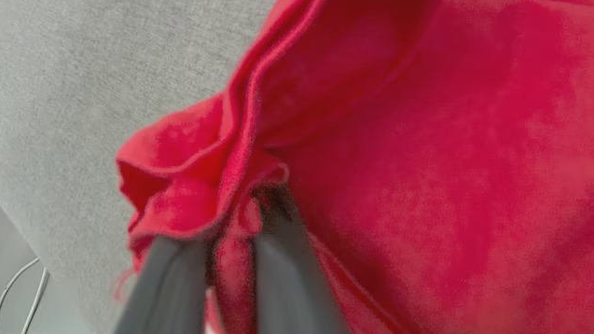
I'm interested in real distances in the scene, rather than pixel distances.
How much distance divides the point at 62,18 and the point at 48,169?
10.1 centimetres

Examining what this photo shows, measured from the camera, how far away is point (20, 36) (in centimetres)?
30.1

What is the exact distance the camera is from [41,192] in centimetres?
25.7

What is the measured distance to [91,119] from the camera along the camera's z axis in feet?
0.784

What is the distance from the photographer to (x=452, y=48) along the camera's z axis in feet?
0.442

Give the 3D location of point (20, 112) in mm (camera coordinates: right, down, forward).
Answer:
(-186, -36, 283)

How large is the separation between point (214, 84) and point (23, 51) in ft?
0.625

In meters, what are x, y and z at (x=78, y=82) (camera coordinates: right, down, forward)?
(-0.128, -0.049, 0.251)

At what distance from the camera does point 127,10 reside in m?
0.238

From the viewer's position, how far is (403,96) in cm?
13.8

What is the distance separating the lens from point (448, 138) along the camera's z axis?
134mm

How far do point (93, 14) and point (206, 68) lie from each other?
110 mm

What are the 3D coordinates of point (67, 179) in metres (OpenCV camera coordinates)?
(-0.130, 0.008, 0.245)

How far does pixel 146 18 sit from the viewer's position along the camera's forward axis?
0.228 meters

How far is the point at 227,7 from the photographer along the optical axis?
199 millimetres
